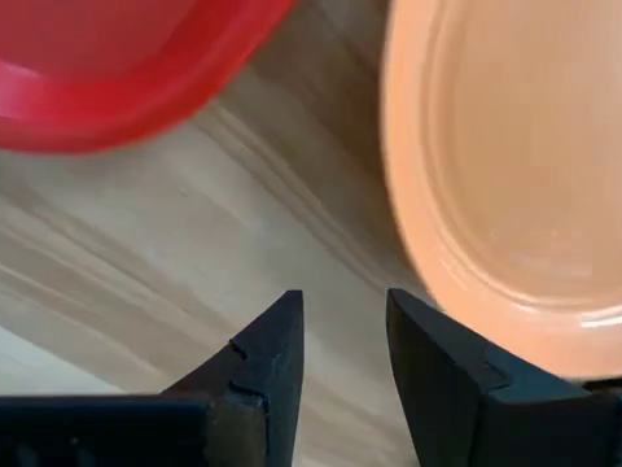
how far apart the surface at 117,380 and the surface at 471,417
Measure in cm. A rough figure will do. 16 centimetres
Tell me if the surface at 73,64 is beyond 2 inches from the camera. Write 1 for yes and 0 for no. 1
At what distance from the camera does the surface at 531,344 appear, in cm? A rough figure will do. 19 centimetres
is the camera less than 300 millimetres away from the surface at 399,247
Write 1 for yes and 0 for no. 1
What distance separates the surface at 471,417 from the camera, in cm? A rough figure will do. 6 centimetres
